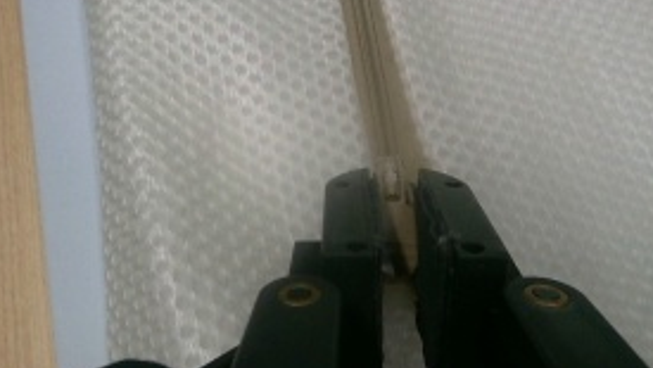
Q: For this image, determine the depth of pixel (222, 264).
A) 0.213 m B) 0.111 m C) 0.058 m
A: B
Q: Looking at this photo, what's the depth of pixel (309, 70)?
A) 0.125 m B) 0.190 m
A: A
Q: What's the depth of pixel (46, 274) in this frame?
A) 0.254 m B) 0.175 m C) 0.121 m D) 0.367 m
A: C
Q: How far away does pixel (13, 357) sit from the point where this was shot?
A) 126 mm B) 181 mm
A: A
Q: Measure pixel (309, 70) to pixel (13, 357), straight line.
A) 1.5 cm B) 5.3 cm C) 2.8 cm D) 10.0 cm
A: D
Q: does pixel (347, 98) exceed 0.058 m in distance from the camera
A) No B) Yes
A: B
